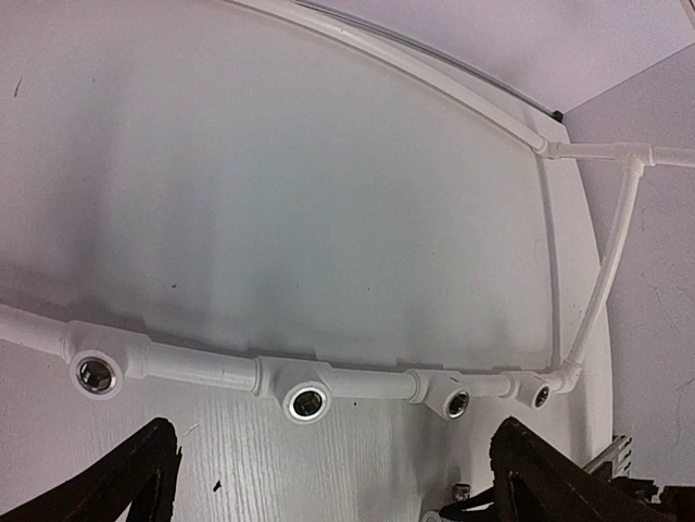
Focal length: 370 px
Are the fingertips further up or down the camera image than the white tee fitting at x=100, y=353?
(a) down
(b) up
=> a
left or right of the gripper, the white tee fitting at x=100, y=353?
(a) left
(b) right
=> a
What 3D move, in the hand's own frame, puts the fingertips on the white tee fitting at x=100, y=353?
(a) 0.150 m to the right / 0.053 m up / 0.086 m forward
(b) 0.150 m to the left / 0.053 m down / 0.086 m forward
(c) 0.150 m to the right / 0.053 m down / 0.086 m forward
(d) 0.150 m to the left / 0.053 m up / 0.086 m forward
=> b
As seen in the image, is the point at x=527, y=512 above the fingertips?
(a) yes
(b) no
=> b
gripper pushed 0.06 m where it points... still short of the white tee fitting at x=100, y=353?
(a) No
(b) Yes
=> b
